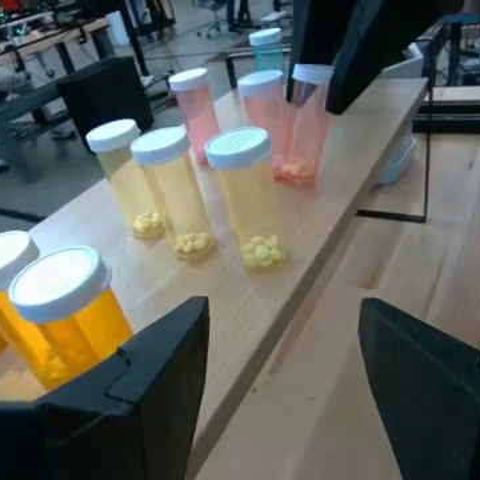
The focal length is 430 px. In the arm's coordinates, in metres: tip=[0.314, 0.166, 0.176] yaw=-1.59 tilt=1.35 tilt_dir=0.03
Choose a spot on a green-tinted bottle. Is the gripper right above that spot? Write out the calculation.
Green-tinted bottle: pixel (264, 48)
Where the gripper would land: below the image
Gap right in the image ≈ 0.002 m
Gap up in the image ≈ 0.297 m
Image right, in the arm's axes = (cos(yaw), sin(yaw)) = (cos(-1.59), sin(-1.59)) = (-0.019, -1.000)
Image up, in the arm's axes = (-sin(yaw), cos(yaw)) = (1.000, -0.019)
Move = gap right × image right + gap up × image up = 0.002 × (-0.019, -1.000) + 0.297 × (1.000, -0.019) = (0.297, -0.008) m
New position = tip + move = (0.314, 0.166) + (0.297, -0.008) = (0.611, 0.158) m
Distance to move = √(0.297² + (-0.008)²) = 0.297 m
Lined up (within 0.02 m)? 0.297 ≥ 0.02, so no
